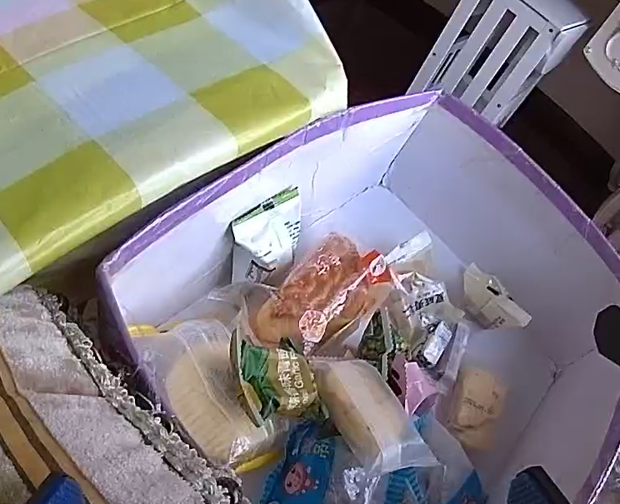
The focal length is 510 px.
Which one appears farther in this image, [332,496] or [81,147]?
[332,496]

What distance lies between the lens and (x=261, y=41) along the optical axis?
0.954 ft

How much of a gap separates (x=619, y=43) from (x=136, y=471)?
130.0 cm

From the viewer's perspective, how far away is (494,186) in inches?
15.56

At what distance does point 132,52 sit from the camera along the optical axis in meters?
0.256

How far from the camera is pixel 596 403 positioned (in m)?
0.303

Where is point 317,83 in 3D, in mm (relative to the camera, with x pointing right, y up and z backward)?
(5, 98, -286)

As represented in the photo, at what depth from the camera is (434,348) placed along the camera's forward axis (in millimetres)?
359

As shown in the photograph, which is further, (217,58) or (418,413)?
(418,413)

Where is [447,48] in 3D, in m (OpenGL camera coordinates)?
(0.322, 0.491, -1.128)

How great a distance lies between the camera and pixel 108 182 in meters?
0.205

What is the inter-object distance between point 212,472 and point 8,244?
0.117 m

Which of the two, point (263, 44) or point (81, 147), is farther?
point (263, 44)

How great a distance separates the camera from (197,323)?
281 millimetres

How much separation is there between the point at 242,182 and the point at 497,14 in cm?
98.7

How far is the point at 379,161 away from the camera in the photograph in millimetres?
415

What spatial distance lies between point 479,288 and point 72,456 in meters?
0.325

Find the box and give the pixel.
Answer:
[544, 170]
